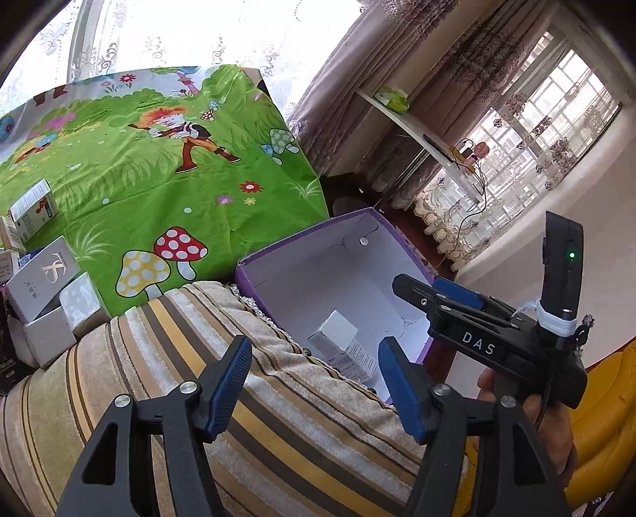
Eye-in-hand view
Query: is the camera less than 50 centimeters away from the green cartoon cloth at pixel (159, 179)
(yes/no)
Result: yes
Query: is the camera less than 27 centimeters away from the striped cushion at pixel (247, 398)
(yes/no)
Result: yes
Query: is the camera less than 100 centimeters away from the spot at pixel (353, 202)
(yes/no)
Result: no
Query: is the camera less than 60 centimeters away from the spot at pixel (252, 259)
(yes/no)
Result: yes
Query: is the camera less than 220 centimeters away from the spot at pixel (485, 220)
(yes/no)
Result: yes
Query: is the camera less than 200 centimeters away from the spot at pixel (350, 129)
(yes/no)
Result: yes
